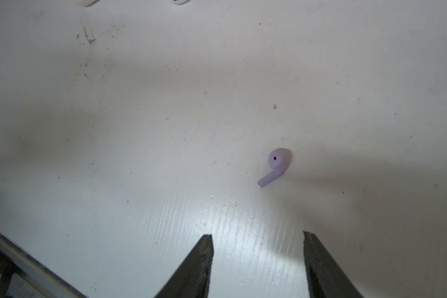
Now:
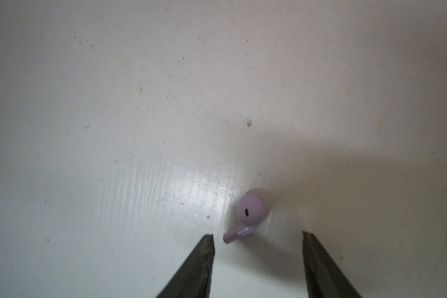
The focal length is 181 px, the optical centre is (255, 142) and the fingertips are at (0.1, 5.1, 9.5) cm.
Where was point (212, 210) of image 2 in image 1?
[250, 166]
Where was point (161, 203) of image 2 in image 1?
[214, 165]
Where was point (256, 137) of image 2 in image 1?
[280, 115]
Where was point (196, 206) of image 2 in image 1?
[239, 164]
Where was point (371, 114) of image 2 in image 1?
[353, 94]
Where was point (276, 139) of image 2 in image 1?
[293, 115]
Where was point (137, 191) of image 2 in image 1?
[198, 158]
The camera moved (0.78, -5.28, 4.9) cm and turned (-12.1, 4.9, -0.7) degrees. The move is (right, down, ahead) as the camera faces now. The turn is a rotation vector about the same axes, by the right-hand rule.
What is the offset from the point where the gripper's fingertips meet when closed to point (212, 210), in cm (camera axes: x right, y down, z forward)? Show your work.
Match in image 1: (250, 166)
Lens distortion: small
Corrected for the turn = (250, 166) rotated by (12.1, -4.9, 0.7) degrees = (234, 127)
Shift in y = 127 - 210 = -83 px
Pixels from centre = 127 - 142 = -15 px
Depth = (focal length * move down - pixels from centre * move ahead) / shift = (181 * (-5.28) - (-15) * 4.9) / (-83) = (-955.68 - (-73.5)) / (-83) = -882.18 / (-83) = 10.6 cm
Right of the camera ≈ -2.5 cm
Down from the camera ≈ 3.7 cm
From the fingertips = (right, down, depth) - fingertips = (-2.5, 3.7, 10.6) - (0.1, 5.1, 9.5) = (-2.6, -1.4, 1.1) cm
Between the fingers? no
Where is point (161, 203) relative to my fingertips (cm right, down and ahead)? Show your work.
Match in image 1: (214, 165)
Lens distortion: small
Corrected for the turn = (214, 165) rotated by (12.1, -4.9, 0.7) degrees = (197, 126)
Shift in y = 126 - 203 = -77 px
Pixels from centre = 126 - 142 = -16 px
Depth = (focal length * move down - pixels from centre * move ahead) / shift = (181 * (-5.28) - (-16) * 4.9) / (-77) = (-955.68 - (-78.4)) / (-77) = -877.28 / (-77) = 11.4 cm
Right of the camera ≈ -5.9 cm
Down from the camera ≈ 3.6 cm
From the fingertips = (right, down, depth) - fingertips = (-5.9, 3.6, 11.4) - (0.1, 5.1, 9.5) = (-6.0, -1.5, 1.9) cm
Between the fingers? no
